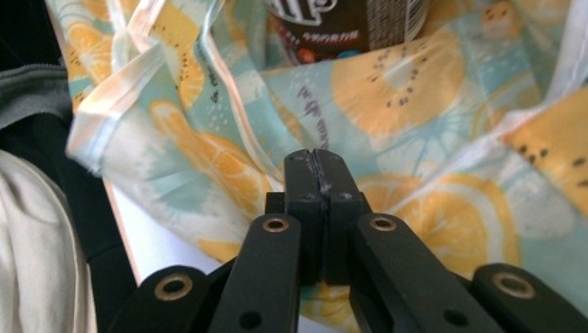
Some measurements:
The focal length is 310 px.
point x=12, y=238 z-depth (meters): 0.191
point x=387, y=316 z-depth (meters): 0.061
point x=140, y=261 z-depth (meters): 0.138
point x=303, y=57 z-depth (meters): 0.124
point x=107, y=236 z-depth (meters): 0.206
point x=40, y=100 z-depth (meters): 0.300
